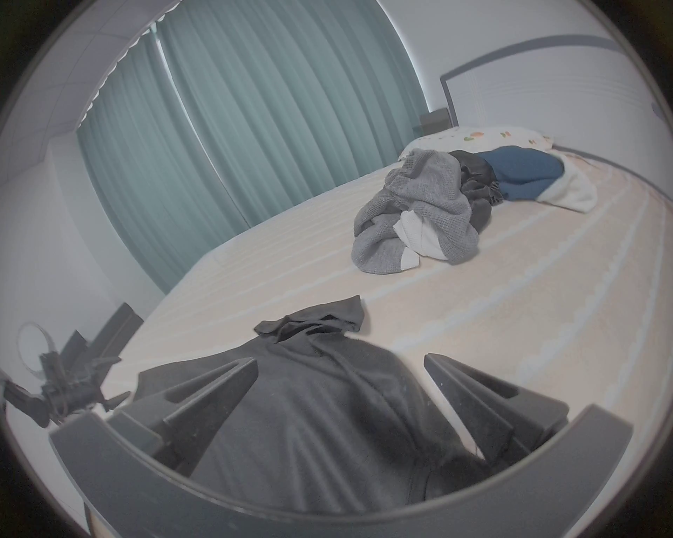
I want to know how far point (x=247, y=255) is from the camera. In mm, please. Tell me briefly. 616 mm, roughly.
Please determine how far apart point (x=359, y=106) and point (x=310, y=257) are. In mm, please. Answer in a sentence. I'd say 1307 mm.
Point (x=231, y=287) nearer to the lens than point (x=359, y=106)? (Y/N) Y
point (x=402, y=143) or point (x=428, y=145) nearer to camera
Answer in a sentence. Point (x=428, y=145) sits closer.
